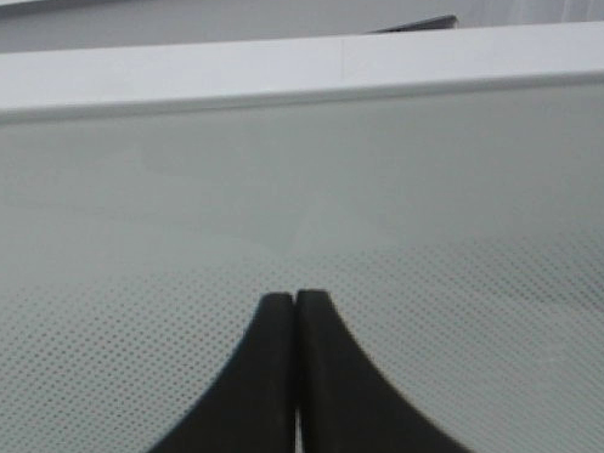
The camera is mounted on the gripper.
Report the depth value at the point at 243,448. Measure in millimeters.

70mm, roughly.

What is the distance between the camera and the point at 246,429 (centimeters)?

The point at 246,429 sits about 7.5cm away.

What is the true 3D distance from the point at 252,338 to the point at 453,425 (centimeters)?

That's roughly 8.9cm.

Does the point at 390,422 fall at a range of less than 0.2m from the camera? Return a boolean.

true

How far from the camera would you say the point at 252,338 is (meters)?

Estimated at 0.099m.

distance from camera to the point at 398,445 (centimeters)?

I'd estimate 7.0cm.

